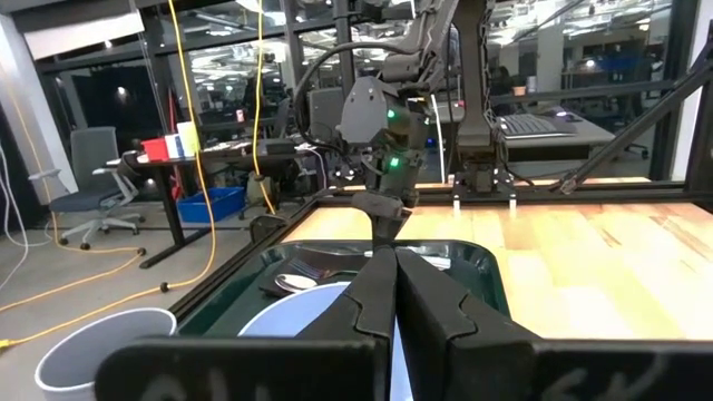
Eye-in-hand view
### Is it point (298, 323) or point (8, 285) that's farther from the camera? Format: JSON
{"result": "point (8, 285)"}

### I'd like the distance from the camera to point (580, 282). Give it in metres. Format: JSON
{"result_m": 0.45}

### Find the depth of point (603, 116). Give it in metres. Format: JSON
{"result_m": 3.64}

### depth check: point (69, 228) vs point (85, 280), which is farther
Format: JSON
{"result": "point (69, 228)"}

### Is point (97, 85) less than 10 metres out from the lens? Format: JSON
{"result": true}

